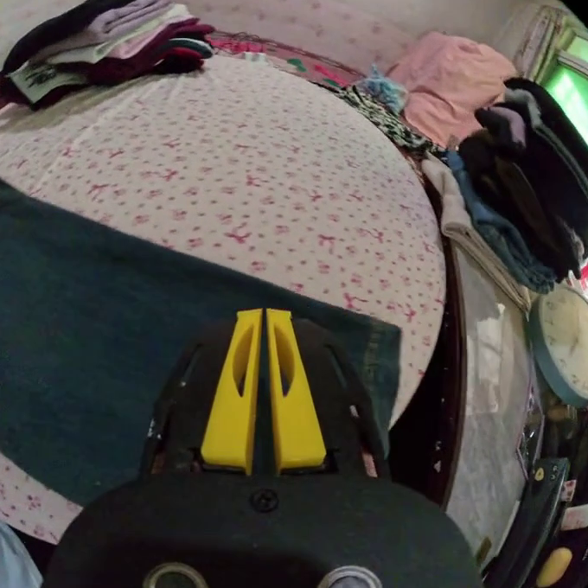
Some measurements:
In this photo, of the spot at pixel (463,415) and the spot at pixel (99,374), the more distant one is the spot at pixel (463,415).
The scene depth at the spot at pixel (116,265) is 20 centimetres.
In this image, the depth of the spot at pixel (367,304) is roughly 30 centimetres.
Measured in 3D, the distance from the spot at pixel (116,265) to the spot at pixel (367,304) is 29 centimetres.
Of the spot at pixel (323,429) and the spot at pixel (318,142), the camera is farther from the spot at pixel (318,142).
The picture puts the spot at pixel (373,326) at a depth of 26 centimetres.
